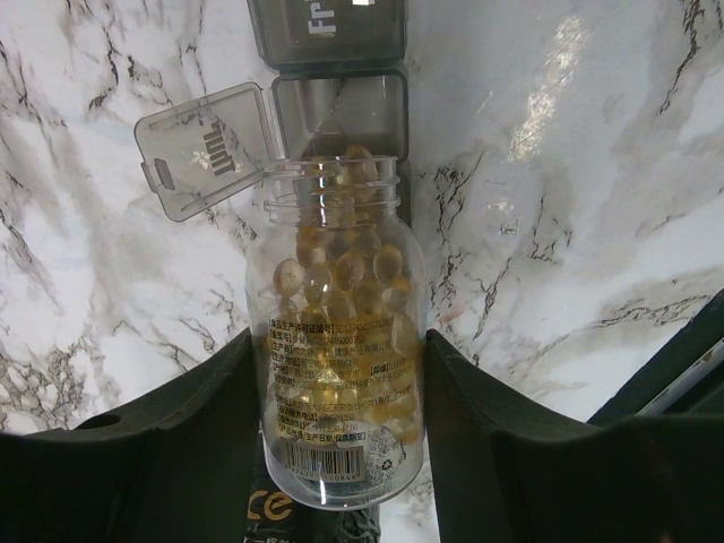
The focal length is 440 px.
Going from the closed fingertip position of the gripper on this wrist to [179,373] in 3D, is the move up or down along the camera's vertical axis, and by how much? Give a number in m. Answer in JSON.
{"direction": "down", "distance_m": 0.038}

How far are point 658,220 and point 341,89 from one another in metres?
0.12

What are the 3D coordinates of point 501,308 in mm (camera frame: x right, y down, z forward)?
(59, 13, 190)

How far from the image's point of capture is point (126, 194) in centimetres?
18.2

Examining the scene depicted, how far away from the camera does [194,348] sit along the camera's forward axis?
241 mm

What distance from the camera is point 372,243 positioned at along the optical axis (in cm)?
11.1

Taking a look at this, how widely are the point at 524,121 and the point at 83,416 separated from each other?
33.8 centimetres

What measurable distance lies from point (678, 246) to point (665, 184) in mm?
27

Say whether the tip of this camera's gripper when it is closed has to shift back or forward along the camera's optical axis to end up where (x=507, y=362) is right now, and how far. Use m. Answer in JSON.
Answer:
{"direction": "forward", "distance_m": 0.061}

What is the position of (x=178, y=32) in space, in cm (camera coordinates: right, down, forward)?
(-5.9, -7.8, 13.9)

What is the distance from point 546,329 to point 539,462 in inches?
6.31

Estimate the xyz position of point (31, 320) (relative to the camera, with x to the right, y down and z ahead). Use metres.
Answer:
(-0.189, 0.025, 0.248)

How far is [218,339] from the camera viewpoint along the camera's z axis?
23.3 centimetres

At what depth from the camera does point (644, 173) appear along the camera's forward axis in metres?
0.14

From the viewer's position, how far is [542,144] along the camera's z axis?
144 mm

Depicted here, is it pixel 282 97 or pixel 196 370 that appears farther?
pixel 282 97

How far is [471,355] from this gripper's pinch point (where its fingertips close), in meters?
0.09

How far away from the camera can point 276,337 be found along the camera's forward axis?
0.375 ft

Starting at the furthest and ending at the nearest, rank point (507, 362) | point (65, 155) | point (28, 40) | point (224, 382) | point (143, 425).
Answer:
1. point (507, 362)
2. point (65, 155)
3. point (28, 40)
4. point (224, 382)
5. point (143, 425)

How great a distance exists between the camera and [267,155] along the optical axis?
0.436 feet

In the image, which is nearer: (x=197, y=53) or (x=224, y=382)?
(x=224, y=382)

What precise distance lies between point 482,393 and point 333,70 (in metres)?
0.09

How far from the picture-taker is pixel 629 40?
0.400 ft

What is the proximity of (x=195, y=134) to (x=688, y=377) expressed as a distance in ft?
0.76

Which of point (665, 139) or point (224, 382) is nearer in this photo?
point (224, 382)

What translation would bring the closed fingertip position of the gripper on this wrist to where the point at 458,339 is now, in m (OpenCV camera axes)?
(0.050, 0.010, 0.056)

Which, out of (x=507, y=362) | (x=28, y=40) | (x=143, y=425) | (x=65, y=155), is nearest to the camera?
(x=143, y=425)
